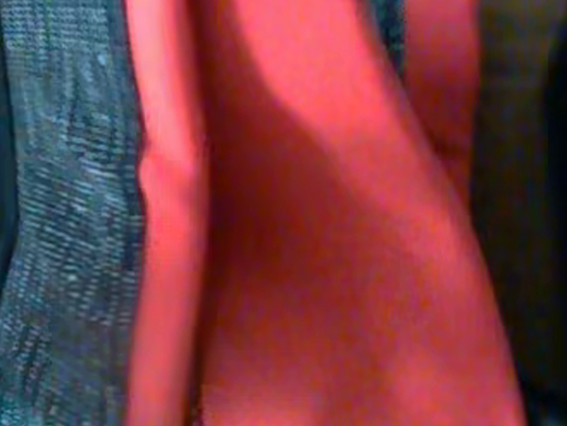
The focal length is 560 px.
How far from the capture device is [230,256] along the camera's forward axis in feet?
0.276

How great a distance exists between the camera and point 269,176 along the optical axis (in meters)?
0.084

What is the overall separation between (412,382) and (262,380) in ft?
0.071

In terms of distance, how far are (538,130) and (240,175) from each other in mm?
48

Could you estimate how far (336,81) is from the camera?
8.3 centimetres

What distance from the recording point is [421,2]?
90 millimetres

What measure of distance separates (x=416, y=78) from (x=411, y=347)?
4.2 cm

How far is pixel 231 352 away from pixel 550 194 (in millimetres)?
56

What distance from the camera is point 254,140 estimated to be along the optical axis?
8.4 cm

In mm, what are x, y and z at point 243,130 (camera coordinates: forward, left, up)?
(83, 6, 12)

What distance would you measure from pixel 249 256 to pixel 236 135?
18mm

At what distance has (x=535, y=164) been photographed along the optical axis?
0.094 metres

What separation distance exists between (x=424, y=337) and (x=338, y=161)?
0.028 m

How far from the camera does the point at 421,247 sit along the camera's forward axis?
8.3 cm

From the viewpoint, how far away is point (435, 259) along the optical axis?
0.273 ft

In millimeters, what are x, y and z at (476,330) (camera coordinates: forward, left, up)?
(83, -27, -16)

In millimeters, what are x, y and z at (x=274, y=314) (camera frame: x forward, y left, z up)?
(85, 2, -15)

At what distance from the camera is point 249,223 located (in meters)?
0.084
